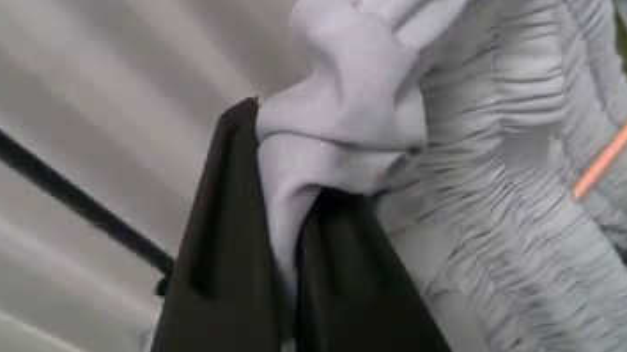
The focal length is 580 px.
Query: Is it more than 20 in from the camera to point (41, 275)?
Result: Yes
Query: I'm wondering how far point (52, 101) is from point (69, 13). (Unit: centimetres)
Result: 19.5 cm
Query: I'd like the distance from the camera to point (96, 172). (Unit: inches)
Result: 47.4 in
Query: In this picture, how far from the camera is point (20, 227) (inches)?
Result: 48.1 in
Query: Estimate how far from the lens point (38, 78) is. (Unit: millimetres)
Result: 1027 mm
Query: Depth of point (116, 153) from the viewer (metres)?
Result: 1.207 m
